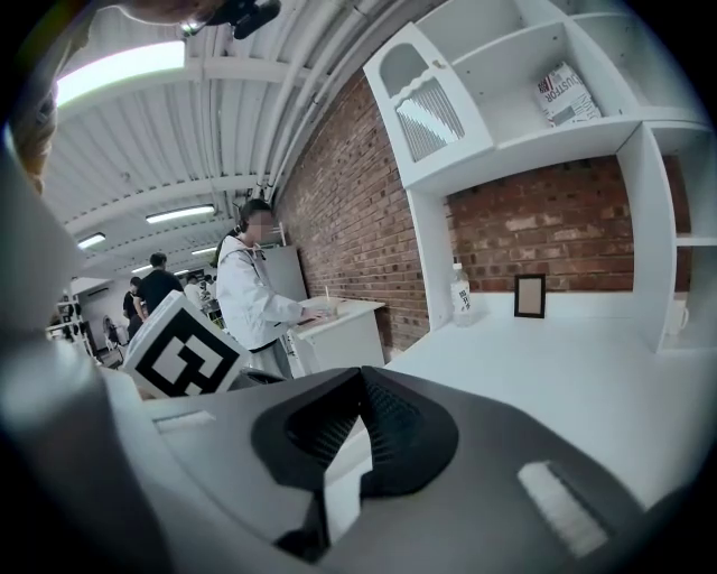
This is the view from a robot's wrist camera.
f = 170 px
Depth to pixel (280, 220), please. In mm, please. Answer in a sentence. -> Pixel (280, 220) is at a depth of 2768 millimeters.
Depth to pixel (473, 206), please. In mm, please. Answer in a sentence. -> Pixel (473, 206) is at a depth of 581 millimeters.
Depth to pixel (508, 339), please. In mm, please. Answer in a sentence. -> Pixel (508, 339) is at a depth of 378 millimeters.
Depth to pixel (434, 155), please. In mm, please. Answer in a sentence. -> Pixel (434, 155) is at a depth of 379 millimeters.
